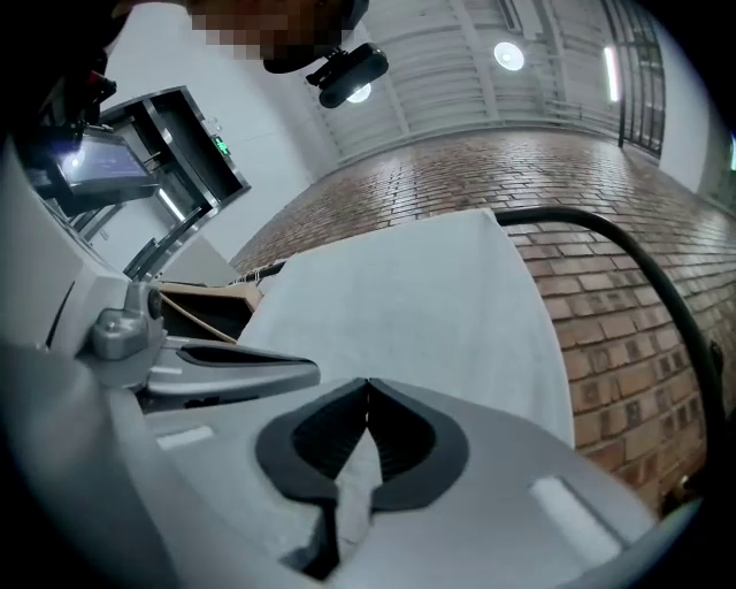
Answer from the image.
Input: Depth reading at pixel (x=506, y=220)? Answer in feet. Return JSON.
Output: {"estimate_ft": 0.7}
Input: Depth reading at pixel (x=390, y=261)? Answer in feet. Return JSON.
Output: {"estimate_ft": 0.7}
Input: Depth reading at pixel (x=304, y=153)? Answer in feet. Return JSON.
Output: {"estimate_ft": 9.5}
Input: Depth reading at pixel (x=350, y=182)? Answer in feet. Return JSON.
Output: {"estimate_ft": 5.6}
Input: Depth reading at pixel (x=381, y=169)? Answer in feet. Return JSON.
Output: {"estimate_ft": 5.3}
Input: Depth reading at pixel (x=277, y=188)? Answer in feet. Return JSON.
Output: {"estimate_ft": 7.9}
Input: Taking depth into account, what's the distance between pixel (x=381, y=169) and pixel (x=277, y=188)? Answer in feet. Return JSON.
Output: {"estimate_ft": 6.1}
